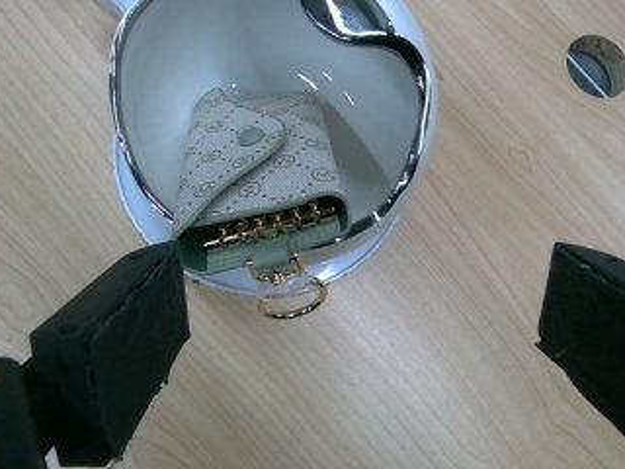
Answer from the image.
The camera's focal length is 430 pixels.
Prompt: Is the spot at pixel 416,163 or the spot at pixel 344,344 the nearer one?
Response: the spot at pixel 416,163

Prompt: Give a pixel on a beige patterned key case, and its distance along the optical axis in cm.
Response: 254,184, 15.3 centimeters

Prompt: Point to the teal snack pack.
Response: no teal snack pack in this image

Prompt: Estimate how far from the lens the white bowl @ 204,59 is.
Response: 20.3 centimeters

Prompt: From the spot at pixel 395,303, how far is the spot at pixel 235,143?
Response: 13.5 centimeters

